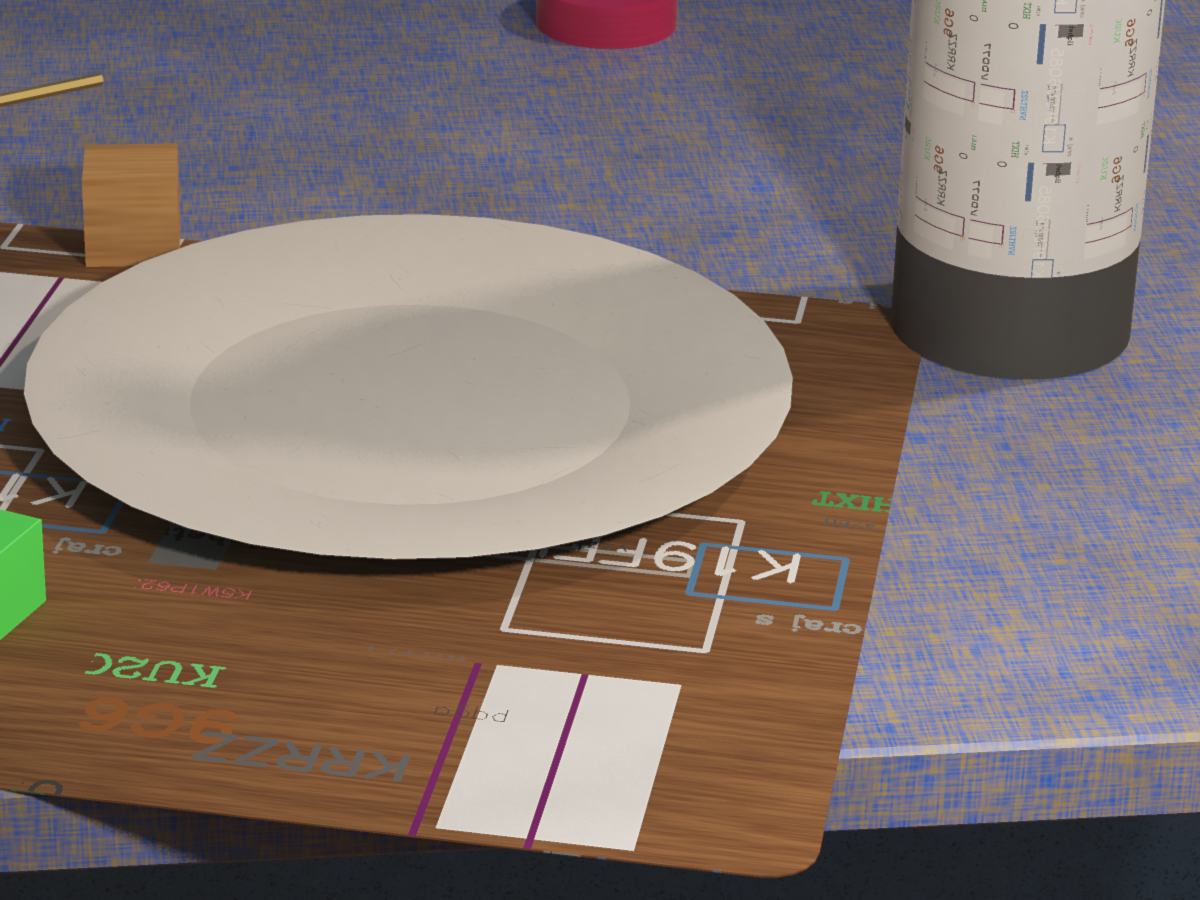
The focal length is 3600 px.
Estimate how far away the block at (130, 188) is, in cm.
139.8
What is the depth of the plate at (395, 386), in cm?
123.4
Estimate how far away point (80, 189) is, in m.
1.417
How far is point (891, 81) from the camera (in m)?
1.538
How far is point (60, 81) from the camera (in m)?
1.503
